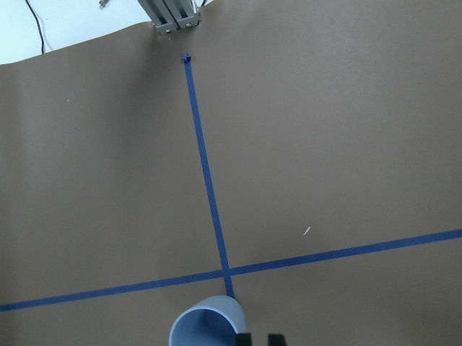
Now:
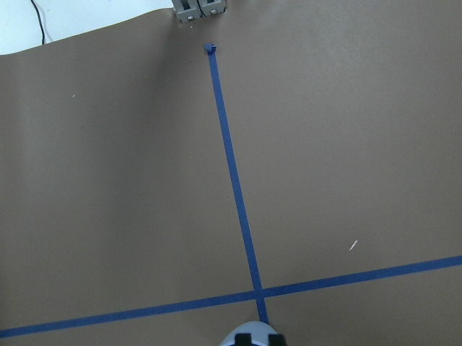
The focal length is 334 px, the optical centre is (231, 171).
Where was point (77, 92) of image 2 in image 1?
[71, 98]
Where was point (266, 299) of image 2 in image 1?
[232, 277]
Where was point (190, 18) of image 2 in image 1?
[168, 31]
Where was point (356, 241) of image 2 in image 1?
[309, 228]
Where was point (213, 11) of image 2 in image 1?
[188, 25]
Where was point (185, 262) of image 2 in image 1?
[164, 246]
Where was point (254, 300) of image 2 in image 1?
[222, 277]
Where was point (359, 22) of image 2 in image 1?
[316, 33]
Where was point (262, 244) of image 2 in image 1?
[229, 230]
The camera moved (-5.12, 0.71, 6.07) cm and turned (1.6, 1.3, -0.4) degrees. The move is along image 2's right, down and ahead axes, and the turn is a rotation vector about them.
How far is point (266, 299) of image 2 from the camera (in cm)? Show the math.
Match in image 1: (232, 277)
Lens distortion: small
Without the rotation = (232, 277) rotated by (-1.6, -1.3, 0.4) degrees = (224, 287)
Shift in x = 224 - 266 = -42 px
Pixels from centre = 224 - 231 = -7 px
Depth = (focal length × move right - pixels from centre × move ahead) / shift = (334 × (-5.12) - (-7) × 6.07) / (-42) = (-1710.08 - (-42.49)) / (-42) = -1667.59 / (-42) = 39.7 cm
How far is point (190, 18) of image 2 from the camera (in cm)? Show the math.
Match in image 1: (168, 31)
Lens distortion: small
Without the rotation = (168, 31) rotated by (-1.6, -1.3, 0.4) degrees = (162, 41)
Shift in x = 162 - 190 = -28 px
Pixels from centre = 162 - 231 = -69 px
Depth = (focal length × move right - pixels from centre × move ahead) / shift = (334 × (-5.12) - (-69) × 6.07) / (-28) = (-1710.08 - (-418.83)) / (-28) = -1291.25 / (-28) = 46.1 cm
